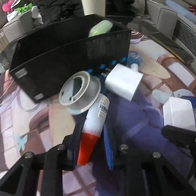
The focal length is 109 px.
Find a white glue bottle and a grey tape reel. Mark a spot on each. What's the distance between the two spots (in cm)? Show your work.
White glue bottle: pixel (96, 120), depth ≈ 11.7 cm
Grey tape reel: pixel (79, 91), depth ≈ 12.0 cm
Offset in the image plane ≈ 3.7 cm
Depth offset = 12.0 − 11.7 = 0.3 cm
Distance = √(offset in the image plane² + depth offset²) = √(3.7² + 0.3²) = 3.7 cm
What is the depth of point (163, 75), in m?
0.17
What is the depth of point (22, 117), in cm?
14.7
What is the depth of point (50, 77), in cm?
13.3
